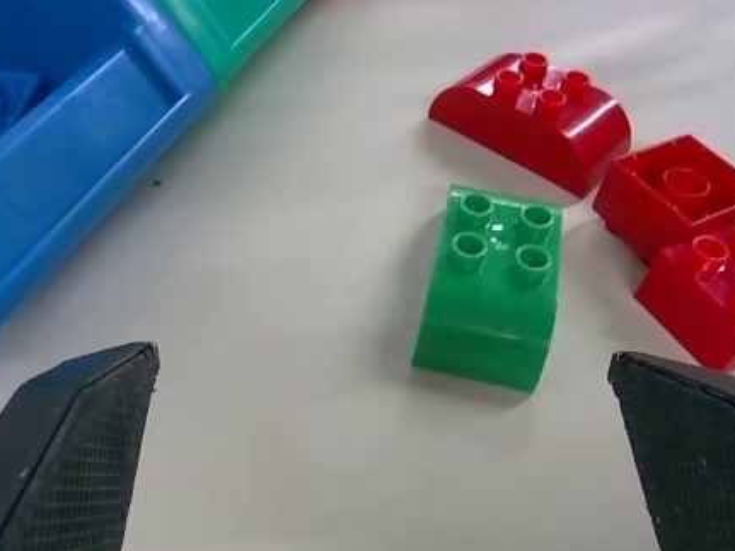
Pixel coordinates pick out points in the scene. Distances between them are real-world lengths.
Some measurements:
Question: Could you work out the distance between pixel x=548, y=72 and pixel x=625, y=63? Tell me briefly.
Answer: About 0.051 m, straight-line.

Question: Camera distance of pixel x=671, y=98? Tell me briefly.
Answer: 0.267 m from the camera.

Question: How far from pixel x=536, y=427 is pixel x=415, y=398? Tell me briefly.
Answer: 0.031 m or so.

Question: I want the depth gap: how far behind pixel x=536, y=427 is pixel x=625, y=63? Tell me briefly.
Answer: Something like 0.113 m.

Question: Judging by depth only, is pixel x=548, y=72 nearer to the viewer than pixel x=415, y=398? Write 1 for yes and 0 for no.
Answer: 0

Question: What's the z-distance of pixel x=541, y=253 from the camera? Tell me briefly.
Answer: 0.178 m.

